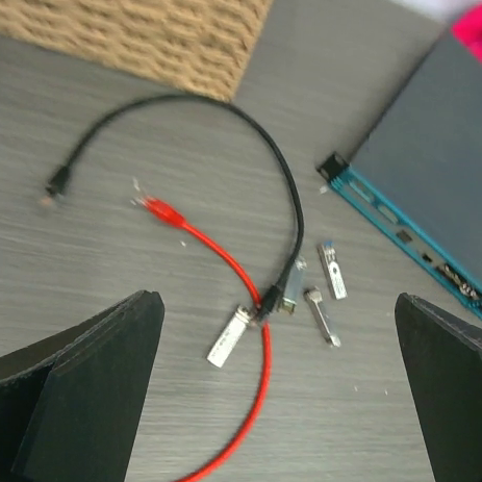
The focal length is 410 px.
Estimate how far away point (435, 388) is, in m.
0.112
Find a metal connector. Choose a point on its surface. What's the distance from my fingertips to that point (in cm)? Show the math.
Where the fingertips would meet: pixel (278, 302), depth ~ 14.9 cm
Metal connector: pixel (238, 323), depth ~ 34.8 cm
Forward = object depth - fingertip depth = 34.8 - 14.9 = 19.9 cm
Right of the fingertips ~ -3.8 cm
Down from the fingertips ~ 4.2 cm
Distance = sqrt(forward**2 + right**2 + down**2) = sqrt(19.9**2 + (-3.8)**2 + 4.2**2) = 20.7 cm
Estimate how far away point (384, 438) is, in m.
0.381
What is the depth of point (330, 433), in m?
0.362
